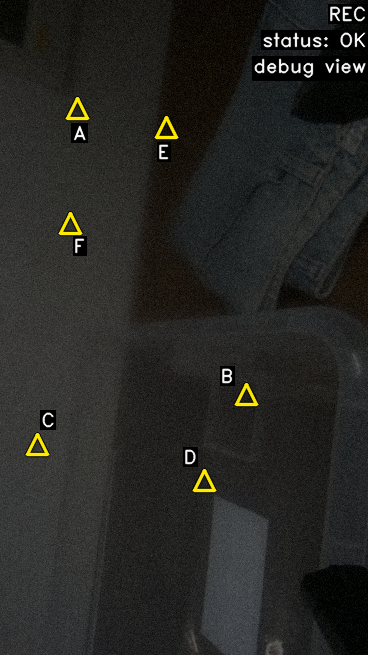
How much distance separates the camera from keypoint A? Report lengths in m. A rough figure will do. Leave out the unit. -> 0.61
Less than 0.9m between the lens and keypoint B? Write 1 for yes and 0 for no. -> 1
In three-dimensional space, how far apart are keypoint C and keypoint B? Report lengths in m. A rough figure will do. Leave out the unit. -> 0.33
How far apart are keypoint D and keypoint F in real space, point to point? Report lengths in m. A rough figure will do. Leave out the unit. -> 0.39
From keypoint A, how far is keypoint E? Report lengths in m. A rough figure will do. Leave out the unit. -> 0.13
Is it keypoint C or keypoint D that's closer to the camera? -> keypoint D
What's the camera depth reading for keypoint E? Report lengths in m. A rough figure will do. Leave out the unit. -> 0.63
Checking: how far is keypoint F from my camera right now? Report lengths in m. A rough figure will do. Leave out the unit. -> 0.60
